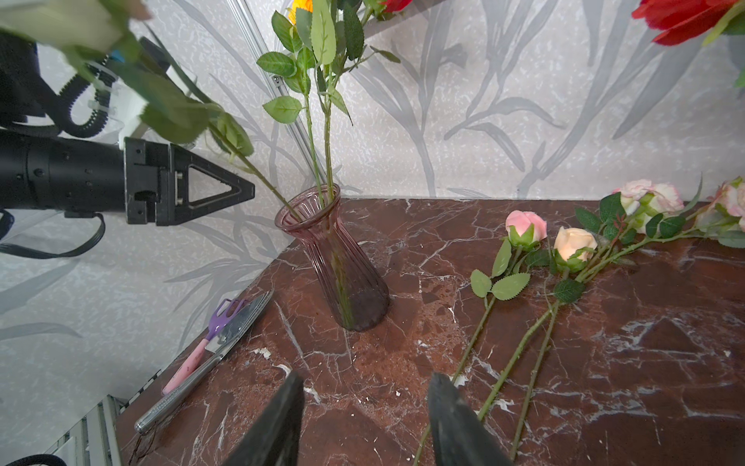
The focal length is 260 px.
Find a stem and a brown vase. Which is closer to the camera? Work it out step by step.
Stem: pixel (536, 367), depth: about 29.5 cm
Brown vase: pixel (355, 288), depth: about 39.9 cm
Depths: 29.5 < 39.9
Closer: stem
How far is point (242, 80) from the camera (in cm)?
70.4
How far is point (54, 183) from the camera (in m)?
0.197
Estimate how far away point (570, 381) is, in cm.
28.4
